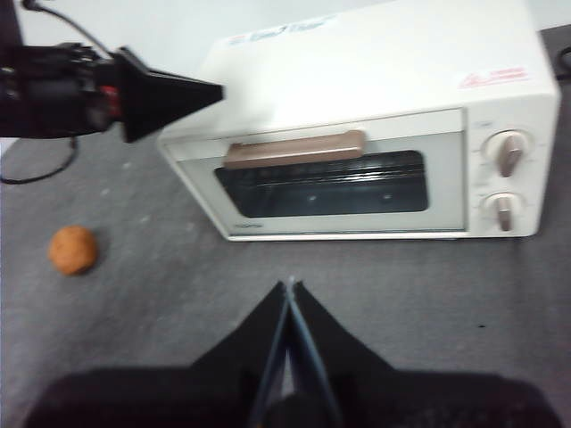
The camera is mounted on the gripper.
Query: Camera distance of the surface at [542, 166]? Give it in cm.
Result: 34.5
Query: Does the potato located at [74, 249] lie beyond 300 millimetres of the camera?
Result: Yes.
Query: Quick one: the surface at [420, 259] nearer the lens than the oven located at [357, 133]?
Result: No.
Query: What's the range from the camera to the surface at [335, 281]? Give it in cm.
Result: 48.0
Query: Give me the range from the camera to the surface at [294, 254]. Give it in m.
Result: 0.524
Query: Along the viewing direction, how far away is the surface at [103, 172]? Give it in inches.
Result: 31.2
